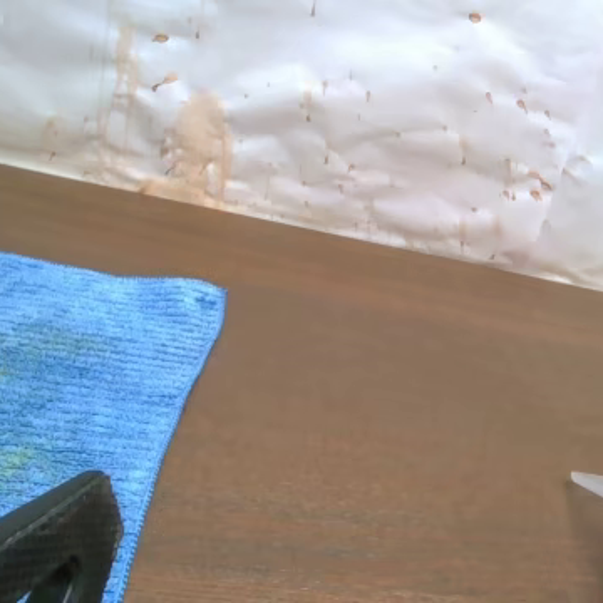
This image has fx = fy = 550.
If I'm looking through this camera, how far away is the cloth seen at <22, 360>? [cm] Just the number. 32.4
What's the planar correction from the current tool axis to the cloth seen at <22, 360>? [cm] 22.0 left; 10.2 down
